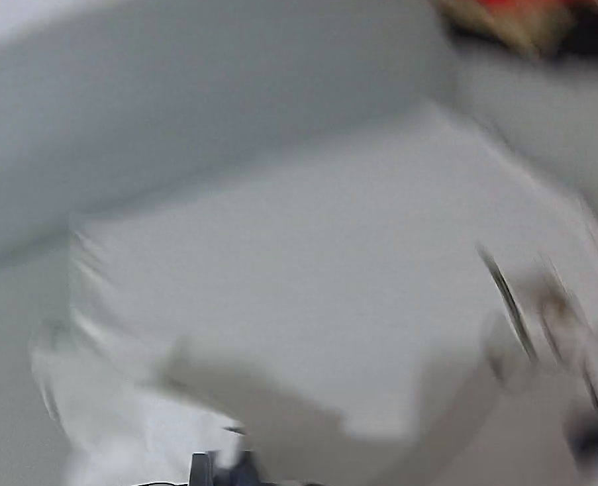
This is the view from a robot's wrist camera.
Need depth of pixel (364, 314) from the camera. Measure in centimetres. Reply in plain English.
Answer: Pixel (364, 314) sits 31.6 centimetres from the camera.
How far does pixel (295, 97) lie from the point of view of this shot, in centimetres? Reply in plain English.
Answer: The distance between the lens and pixel (295, 97) is 55.1 centimetres.
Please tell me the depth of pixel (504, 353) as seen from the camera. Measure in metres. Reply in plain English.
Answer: The range from the camera to pixel (504, 353) is 0.264 metres.
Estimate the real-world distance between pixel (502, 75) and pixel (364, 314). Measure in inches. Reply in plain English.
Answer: The real-world distance between pixel (502, 75) and pixel (364, 314) is approximately 16.0 inches.
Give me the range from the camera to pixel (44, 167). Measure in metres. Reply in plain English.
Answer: In this image, the depth of pixel (44, 167) is roughly 0.501 metres.
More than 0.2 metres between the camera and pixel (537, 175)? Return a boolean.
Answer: true
